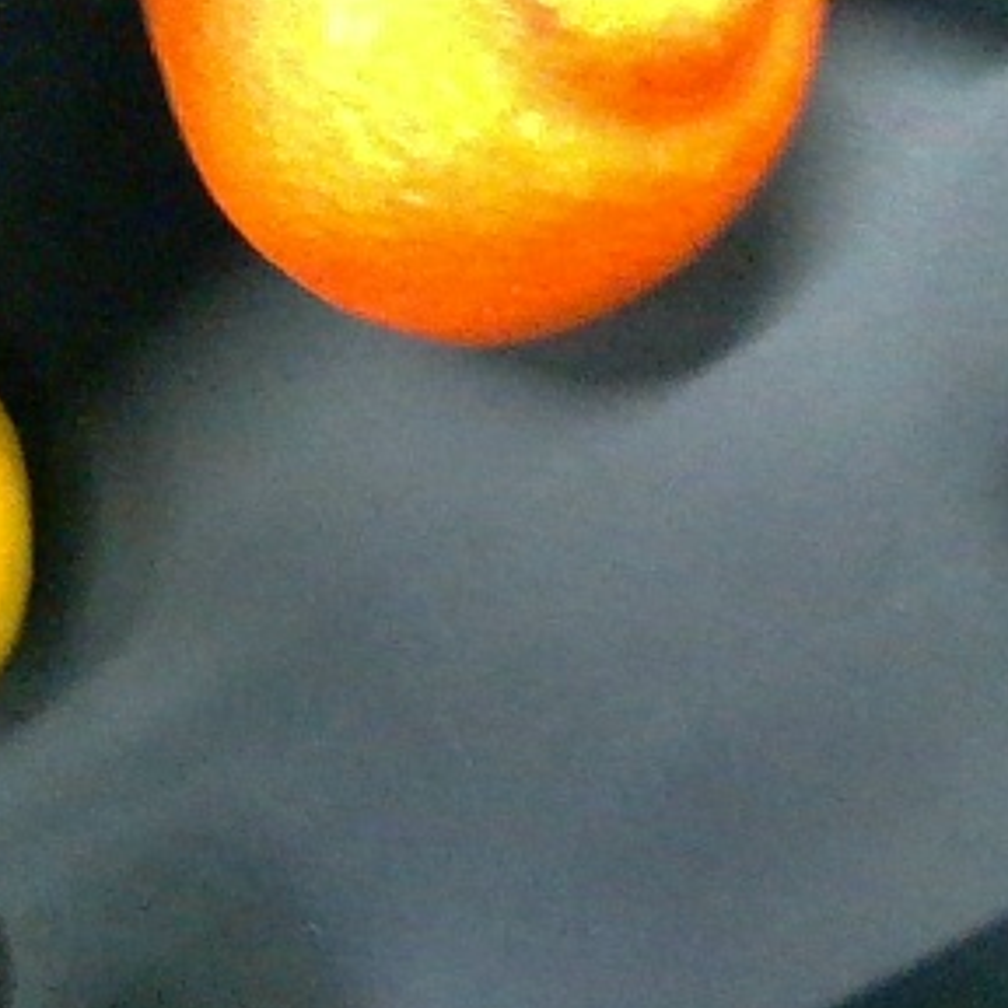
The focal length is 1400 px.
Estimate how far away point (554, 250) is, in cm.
17.0
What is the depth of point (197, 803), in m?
0.28
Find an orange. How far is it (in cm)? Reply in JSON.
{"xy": [491, 47], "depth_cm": 15.6}
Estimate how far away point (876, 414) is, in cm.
23.5
